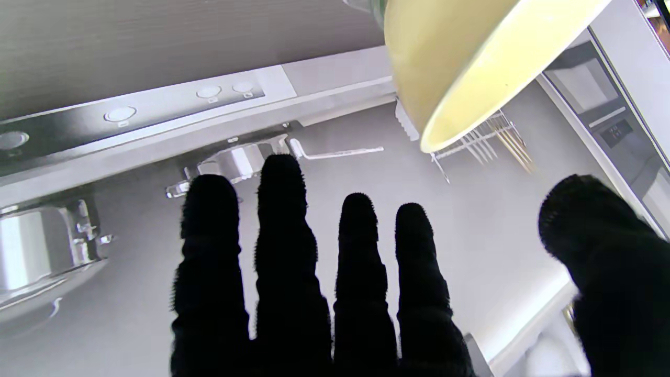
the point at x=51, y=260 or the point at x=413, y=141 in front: the point at x=51, y=260
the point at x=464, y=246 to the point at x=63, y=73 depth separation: 12.0 cm
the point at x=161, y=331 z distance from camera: 27.2 cm
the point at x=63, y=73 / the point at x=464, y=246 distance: 49.1 cm
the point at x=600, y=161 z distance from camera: 58.2 cm
